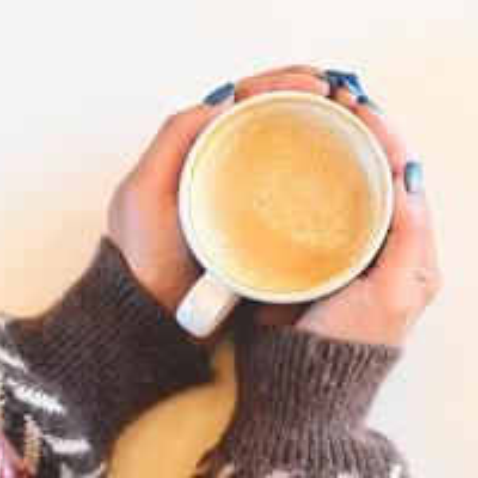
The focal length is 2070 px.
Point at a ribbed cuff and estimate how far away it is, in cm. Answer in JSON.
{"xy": [111, 347], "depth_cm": 92.6}
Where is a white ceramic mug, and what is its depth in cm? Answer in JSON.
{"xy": [230, 283], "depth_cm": 87.9}
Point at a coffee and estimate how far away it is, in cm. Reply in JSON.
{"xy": [285, 197], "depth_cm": 90.8}
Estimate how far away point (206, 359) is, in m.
0.935
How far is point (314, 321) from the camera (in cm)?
91.3
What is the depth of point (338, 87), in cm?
92.9
